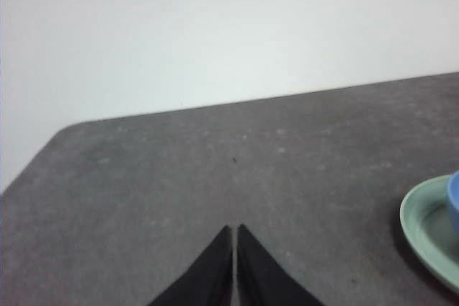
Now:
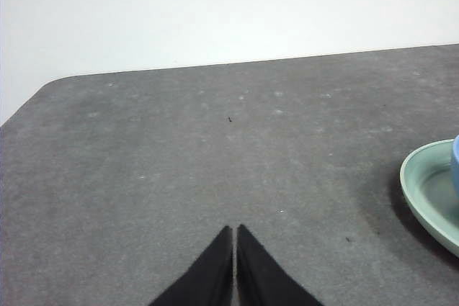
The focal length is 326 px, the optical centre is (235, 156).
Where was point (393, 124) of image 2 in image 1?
[393, 159]
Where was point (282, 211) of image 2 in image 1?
[288, 253]
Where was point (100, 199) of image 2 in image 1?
[113, 248]
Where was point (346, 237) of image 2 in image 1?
[352, 279]
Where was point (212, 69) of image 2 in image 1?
[216, 109]
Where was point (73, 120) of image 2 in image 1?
[85, 167]
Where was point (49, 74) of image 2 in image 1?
[62, 121]
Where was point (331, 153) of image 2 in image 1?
[333, 191]
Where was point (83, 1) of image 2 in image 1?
[94, 54]
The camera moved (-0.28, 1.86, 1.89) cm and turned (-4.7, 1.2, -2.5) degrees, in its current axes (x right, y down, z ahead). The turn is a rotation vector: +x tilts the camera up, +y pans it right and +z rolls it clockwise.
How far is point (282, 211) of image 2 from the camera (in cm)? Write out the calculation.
In image 1: (288, 253)
Lens distortion: small
With the camera's turn undone = (288, 253) rotated by (4.7, -1.2, 2.5) degrees = (276, 226)
Shift in y = 226 - 211 = 15 px
Pixels from centre = 226 - 156 = 70 px
Depth = (focal length * move down - pixels from centre * move ahead) / shift = (326 * 1.86 - 70 * 1.89) / 15 = (606.36 - 132.3) / 15 = 474.06 / 15 = 31.6 cm
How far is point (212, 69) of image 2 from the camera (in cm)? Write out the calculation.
In image 1: (216, 109)
Lens distortion: small
With the camera's turn undone = (216, 109) rotated by (4.7, -1.2, 2.5) degrees = (211, 80)
Shift in y = 80 - 69 = 11 px
Pixels from centre = 80 - 156 = -76 px
Depth = (focal length * move down - pixels from centre * move ahead) / shift = (326 * 1.86 - (-76) * 1.89) / 11 = (606.36 - (-143.64)) / 11 = 750 / 11 = 68.2 cm
